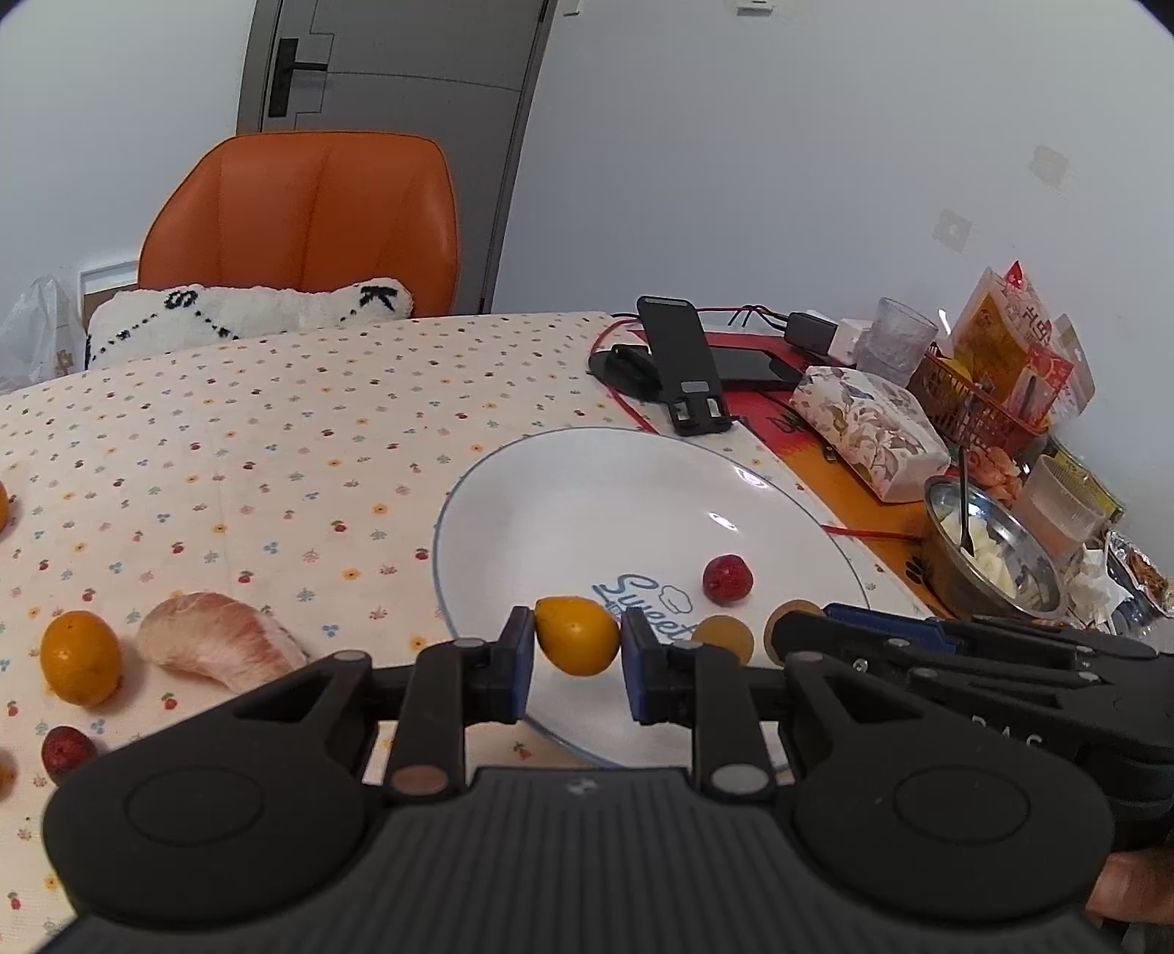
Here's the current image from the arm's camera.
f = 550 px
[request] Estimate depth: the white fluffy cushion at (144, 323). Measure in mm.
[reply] 496 millimetres.
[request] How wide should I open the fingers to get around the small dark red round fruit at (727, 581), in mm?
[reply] 25 millimetres.
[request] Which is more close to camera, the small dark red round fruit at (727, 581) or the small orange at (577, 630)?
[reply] The small orange.
